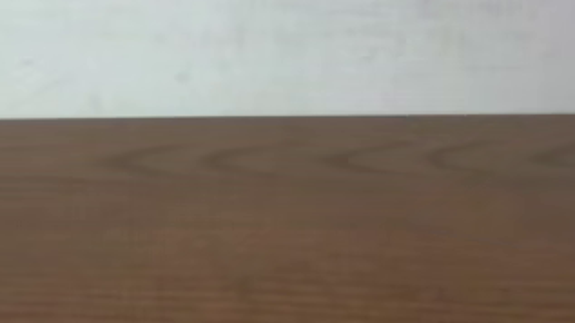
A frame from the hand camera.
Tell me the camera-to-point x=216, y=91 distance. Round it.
It's 0.60 metres away.
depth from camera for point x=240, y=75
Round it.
0.60 metres or so.
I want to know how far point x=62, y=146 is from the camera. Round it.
I'd say 0.53 metres.
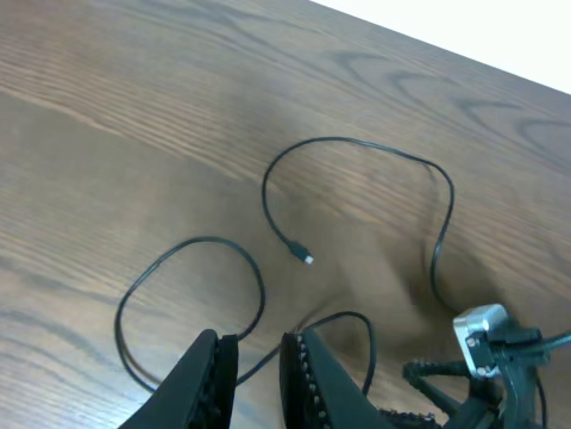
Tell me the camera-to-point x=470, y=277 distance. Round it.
It's 0.49 metres away.
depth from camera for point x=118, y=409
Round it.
0.36 metres or so.
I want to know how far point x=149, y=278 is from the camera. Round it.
I'd say 0.41 metres.
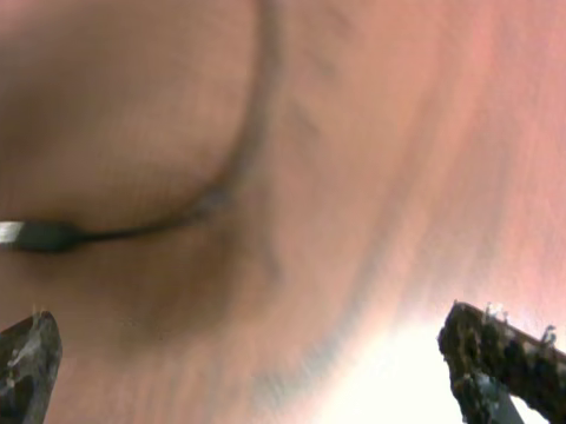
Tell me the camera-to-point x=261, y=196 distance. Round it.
It's 0.20 metres away.
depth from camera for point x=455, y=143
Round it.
0.21 metres or so.
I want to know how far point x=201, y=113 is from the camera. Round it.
I'd say 0.20 metres.
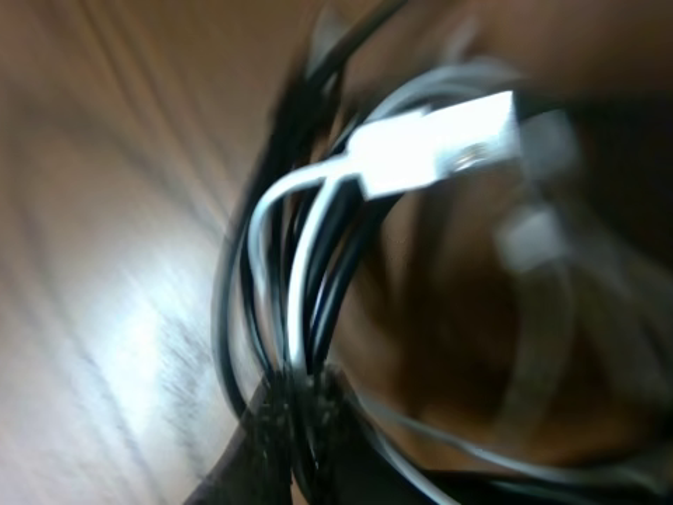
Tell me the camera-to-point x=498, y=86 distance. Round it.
It's 0.15 metres away.
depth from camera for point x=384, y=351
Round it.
0.16 metres or so.
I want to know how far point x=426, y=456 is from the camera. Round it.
I'd say 0.16 metres.
